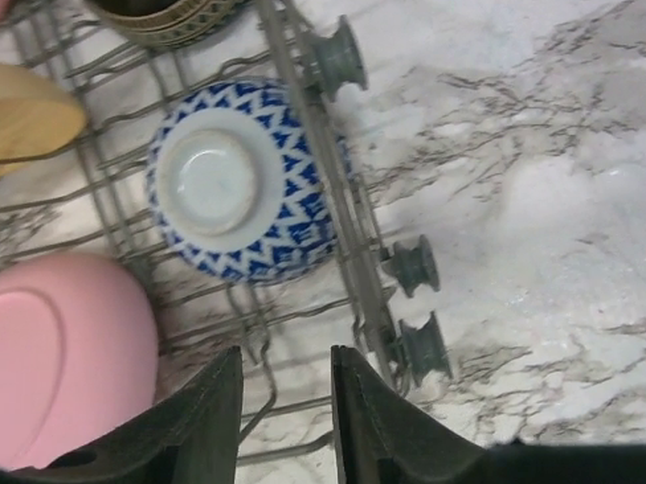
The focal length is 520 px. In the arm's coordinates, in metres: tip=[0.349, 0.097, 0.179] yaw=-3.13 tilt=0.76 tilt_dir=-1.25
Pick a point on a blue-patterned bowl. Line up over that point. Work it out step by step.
Blue-patterned bowl: pixel (233, 184)
Spot straight below the gripper: (380, 283)
Error right in the image ≈ -0.057 m
Error up in the image ≈ 0.055 m
Image right, in the arm's axes = (cos(yaw), sin(yaw)) = (cos(-3.13), sin(-3.13)) = (-1.000, -0.012)
Image up, in the arm's axes = (-sin(yaw), cos(yaw)) = (0.012, -1.000)
Move = error right × image right + error up × image up = -0.057 × (-1.000, -0.012) + 0.055 × (0.012, -1.000) = (0.058, -0.054) m
New position = tip + move = (0.349, 0.097) + (0.058, -0.054) = (0.407, 0.043) m
Length of the move = √(0.058² + (-0.054)²) = 0.079 m
Already lined up (within 0.02 m)? 0.079 ≥ 0.02, so no
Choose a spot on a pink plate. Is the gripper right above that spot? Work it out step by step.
Pink plate: pixel (43, 363)
Spot straight below the gripper: (380, 283)
Error right in the image ≈ -0.165 m
Error up in the image ≈ -0.034 m
Image right, in the arm's axes = (cos(yaw), sin(yaw)) = (cos(-3.13), sin(-3.13)) = (-1.000, -0.012)
Image up, in the arm's axes = (-sin(yaw), cos(yaw)) = (0.012, -1.000)
Move = error right × image right + error up × image up = -0.165 × (-1.000, -0.012) + (-0.034) × (0.012, -1.000) = (0.165, 0.036) m
New position = tip + move = (0.349, 0.097) + (0.165, 0.036) = (0.514, 0.133) m
Length of the move = √(0.165² + 0.036²) = 0.169 m
Lined up (within 0.02 m)? 0.169 ≥ 0.02, so no
